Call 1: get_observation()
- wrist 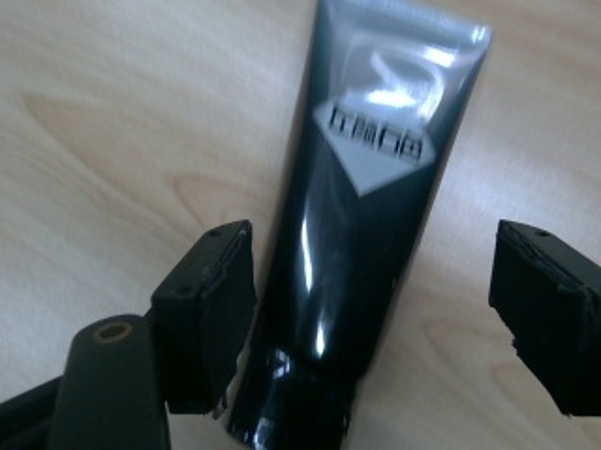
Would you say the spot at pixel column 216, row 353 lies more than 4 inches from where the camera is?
No

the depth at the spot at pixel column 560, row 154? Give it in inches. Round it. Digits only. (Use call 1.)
5

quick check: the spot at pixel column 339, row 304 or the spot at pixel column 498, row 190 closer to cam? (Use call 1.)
spot at pixel column 339, row 304

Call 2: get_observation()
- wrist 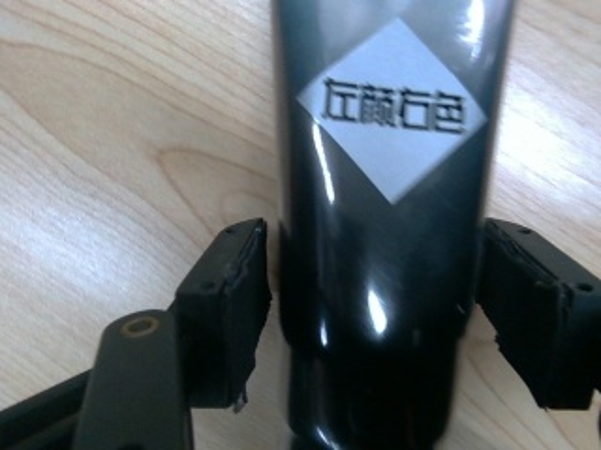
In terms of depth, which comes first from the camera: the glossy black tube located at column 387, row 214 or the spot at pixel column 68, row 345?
glossy black tube located at column 387, row 214

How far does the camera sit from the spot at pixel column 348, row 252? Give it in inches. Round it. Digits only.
3

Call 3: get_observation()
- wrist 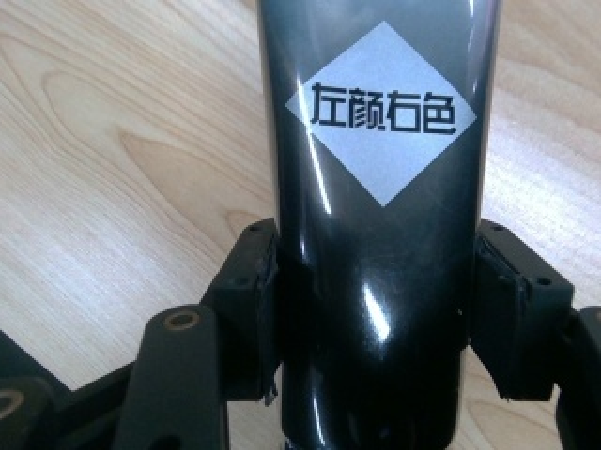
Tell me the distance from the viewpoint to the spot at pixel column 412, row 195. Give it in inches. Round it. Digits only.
3

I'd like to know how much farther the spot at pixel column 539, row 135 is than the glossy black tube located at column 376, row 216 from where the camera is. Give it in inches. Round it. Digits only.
3

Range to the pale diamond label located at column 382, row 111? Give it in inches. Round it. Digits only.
3

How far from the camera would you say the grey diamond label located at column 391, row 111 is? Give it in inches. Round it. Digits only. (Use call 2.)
3

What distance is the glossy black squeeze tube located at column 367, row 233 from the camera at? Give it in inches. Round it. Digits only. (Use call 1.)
5

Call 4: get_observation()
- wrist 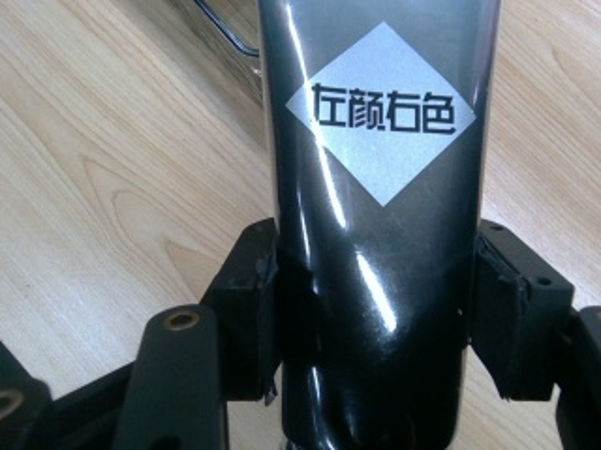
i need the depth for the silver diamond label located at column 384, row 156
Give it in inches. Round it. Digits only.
3

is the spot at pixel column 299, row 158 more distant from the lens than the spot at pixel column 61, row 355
No

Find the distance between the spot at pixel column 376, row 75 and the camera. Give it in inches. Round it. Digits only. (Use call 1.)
5

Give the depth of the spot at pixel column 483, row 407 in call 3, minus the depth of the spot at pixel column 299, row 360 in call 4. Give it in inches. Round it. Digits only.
3

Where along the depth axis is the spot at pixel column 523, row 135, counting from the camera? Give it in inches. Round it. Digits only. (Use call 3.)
6

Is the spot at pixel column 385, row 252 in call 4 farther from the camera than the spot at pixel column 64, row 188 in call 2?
No

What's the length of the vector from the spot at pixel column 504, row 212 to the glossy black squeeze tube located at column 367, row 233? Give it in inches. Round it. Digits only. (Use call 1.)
2

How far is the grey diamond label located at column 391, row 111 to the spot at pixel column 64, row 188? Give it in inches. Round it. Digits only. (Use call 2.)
4

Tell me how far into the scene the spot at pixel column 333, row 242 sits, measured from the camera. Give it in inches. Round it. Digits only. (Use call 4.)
3

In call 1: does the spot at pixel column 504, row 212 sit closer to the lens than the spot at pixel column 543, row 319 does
No

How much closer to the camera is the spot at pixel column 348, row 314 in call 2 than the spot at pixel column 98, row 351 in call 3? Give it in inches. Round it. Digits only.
4

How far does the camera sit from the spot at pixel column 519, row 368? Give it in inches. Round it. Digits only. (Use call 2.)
3

